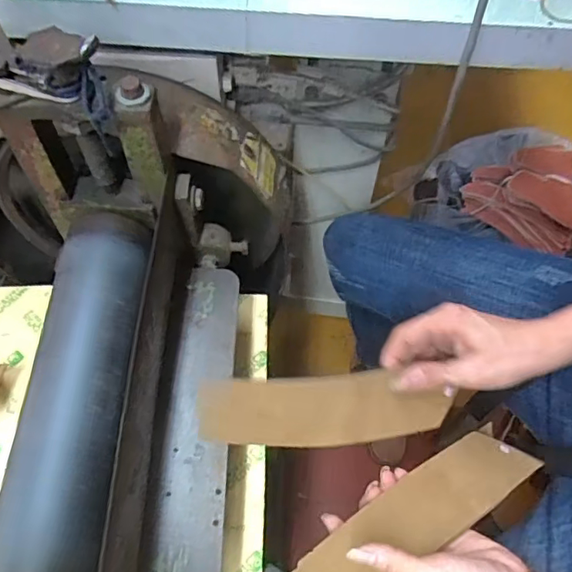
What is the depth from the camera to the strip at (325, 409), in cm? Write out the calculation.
Edges: (198, 418), (453, 402)
True size across the view ≈ 19.3 cm
Size in the image = sqrt((453 - 198)^2 + (418 - 402)^2) = 256 px
Focal length ≈ 530 px
Distance from the camera = focal length * true size / size in the image = 530 * 19.3 / 256 = 40.0 cm
